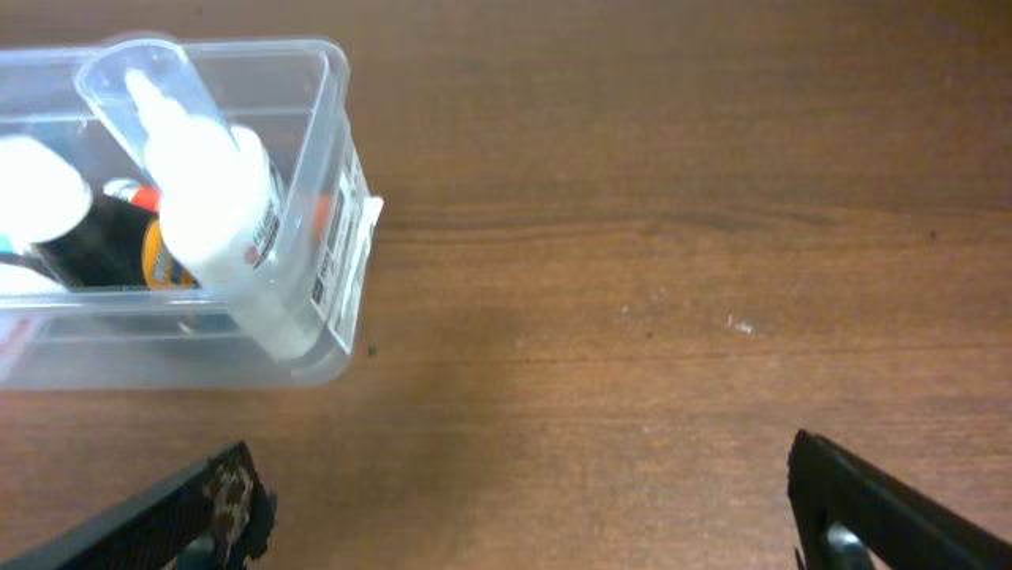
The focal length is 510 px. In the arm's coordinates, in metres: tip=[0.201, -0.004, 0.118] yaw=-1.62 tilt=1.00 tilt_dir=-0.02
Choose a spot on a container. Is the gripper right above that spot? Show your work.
Container: pixel (117, 338)
Going straight down, the gripper lands at: (517, 544)
Error right in the picture ≈ -0.158 m
Error up in the picture ≈ 0.068 m
Picture right, in the arm's axes = (cos(yaw), sin(yaw)) = (cos(-1.62), sin(-1.62)) = (-0.049, -0.999)
Picture up, in the arm's axes = (-sin(yaw), cos(yaw)) = (0.999, -0.049)
Move = error right × picture right + error up × picture up = -0.158 × (-0.049, -0.999) + 0.068 × (0.999, -0.049) = (0.076, 0.155) m
New position = tip + move = (0.201, -0.004) + (0.076, 0.155) = (0.277, 0.151) m
Length of the move = √(0.076² + 0.155²) = 0.173 m
Lined up (within 0.02 m)? 0.173 ≥ 0.02, so no
